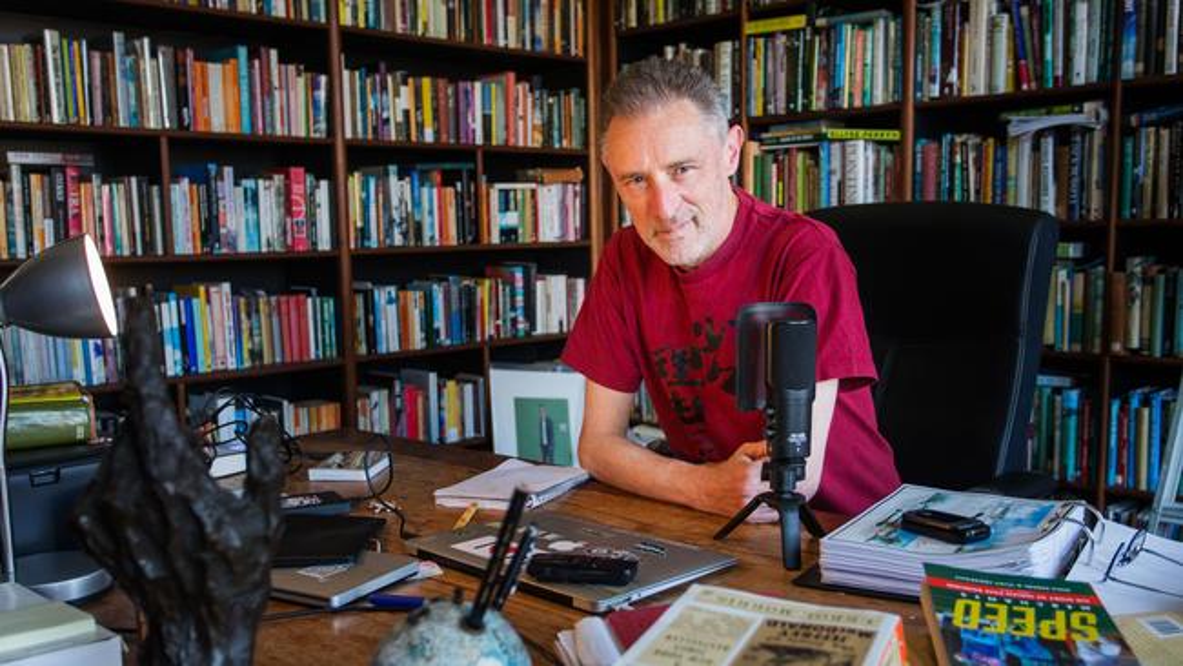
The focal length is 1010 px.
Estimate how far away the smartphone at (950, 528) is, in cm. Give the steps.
Edge pixels: (900, 516), (991, 534)
Actual size across the view ≈ 9.6 cm
Size in the image = √((991 - 900)² + (534 - 516)²) = 93 px
Distance = focal length · actual size / size in the image = 1010 · 9.6 / 93 = 104.3 cm
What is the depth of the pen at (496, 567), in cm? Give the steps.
Edge pixels: (529, 493), (475, 630)
Actual size across the view ≈ 9.1 cm
Size in the image = √((529 - 475)² + (630 - 493)²) = 147 px
Distance = focal length · actual size / size in the image = 1010 · 9.1 / 147 = 62.5 cm
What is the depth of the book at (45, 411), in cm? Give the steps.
Edge pixels: (7, 417), (95, 417)
Actual size across the view ≈ 10.9 cm
Size in the image = 95 - 7 = 88 px
Distance = focal length · actual size / size in the image = 1010 · 10.9 / 88 = 125.1 cm
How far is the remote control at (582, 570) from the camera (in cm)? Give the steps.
Edge pixels: (527, 564), (638, 571)
Actual size across the view ≈ 11.1 cm
Size in the image = √((638 - 527)² + (571 - 564)²) = 111 px
Distance = focal length · actual size / size in the image = 1010 · 11.1 / 111 = 101.0 cm
